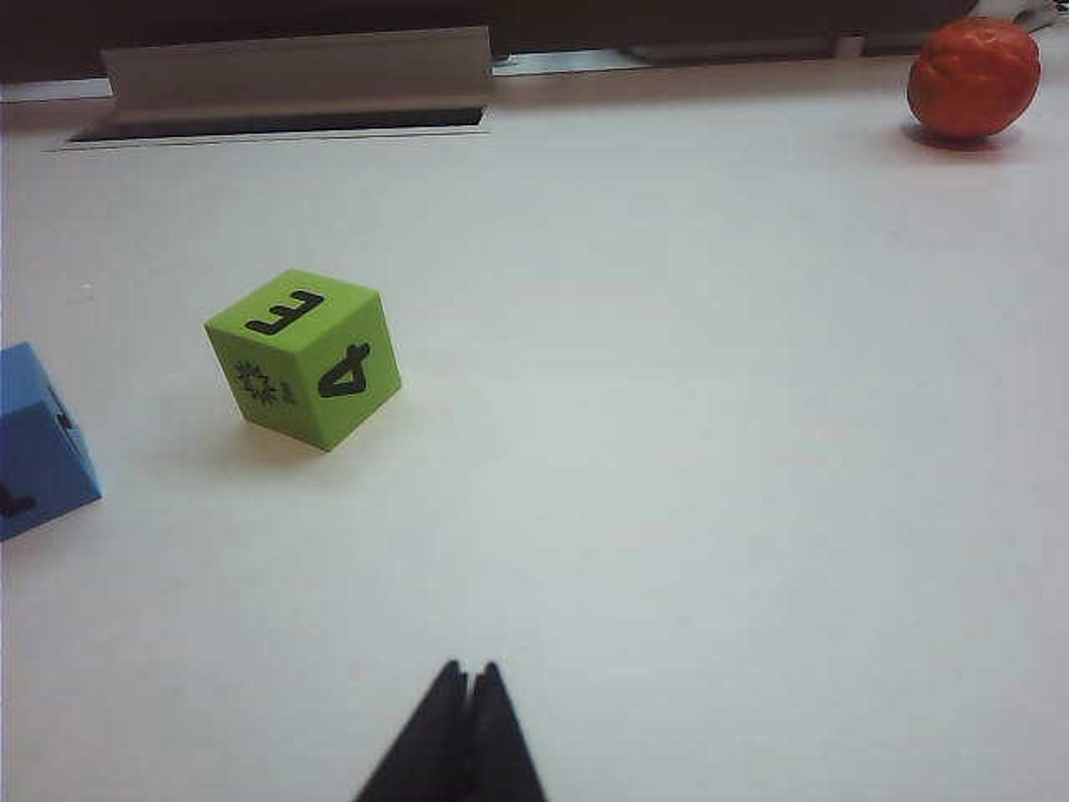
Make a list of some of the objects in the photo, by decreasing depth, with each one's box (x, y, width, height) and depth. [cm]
1. red ball: [907, 17, 134, 122], 47.7 cm
2. green cube: [205, 269, 196, 180], 29.0 cm
3. blue cube: [0, 343, 100, 198], 28.6 cm

